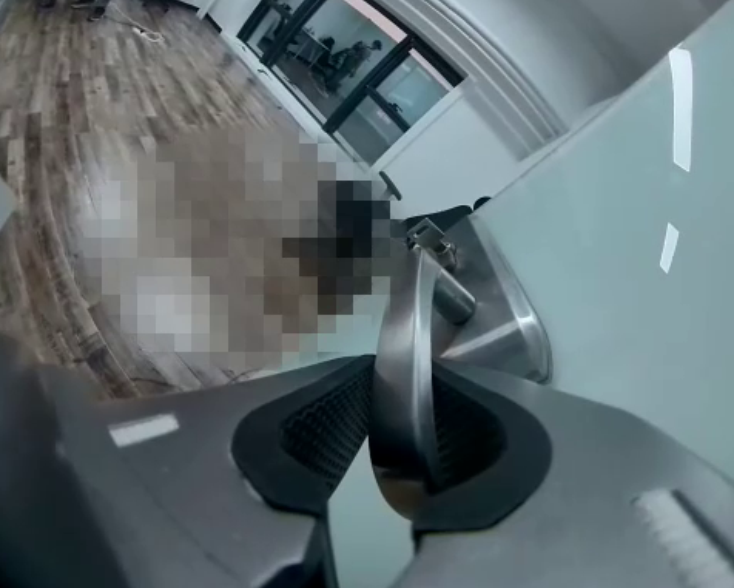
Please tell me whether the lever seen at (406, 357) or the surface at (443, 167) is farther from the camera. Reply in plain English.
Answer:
Looks like the surface at (443, 167).
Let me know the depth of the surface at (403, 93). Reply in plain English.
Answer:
About 6 feet from the camera.
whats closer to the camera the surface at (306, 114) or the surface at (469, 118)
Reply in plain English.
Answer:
The surface at (469, 118) is in front.
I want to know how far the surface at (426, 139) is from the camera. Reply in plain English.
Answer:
6 feet, roughly.
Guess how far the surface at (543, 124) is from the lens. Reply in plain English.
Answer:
Depth: 5 feet.
